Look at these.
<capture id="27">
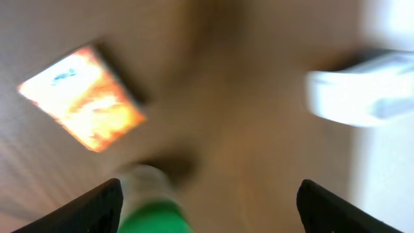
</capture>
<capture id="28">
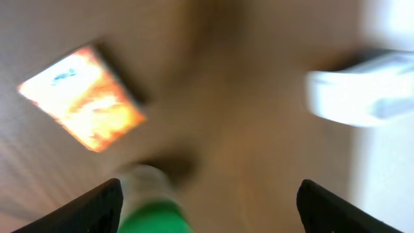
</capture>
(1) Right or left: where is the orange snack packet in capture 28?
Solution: left
